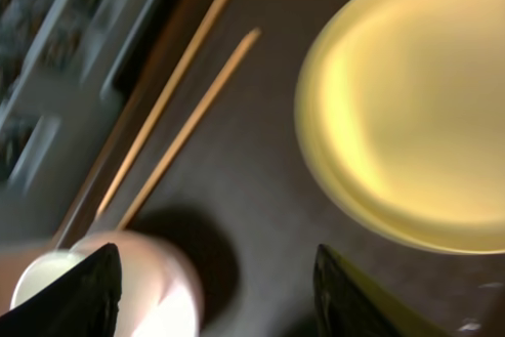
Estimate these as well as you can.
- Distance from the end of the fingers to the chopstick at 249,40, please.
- About 0.210 m
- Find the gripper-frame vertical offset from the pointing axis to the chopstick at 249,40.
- 0.042 m up
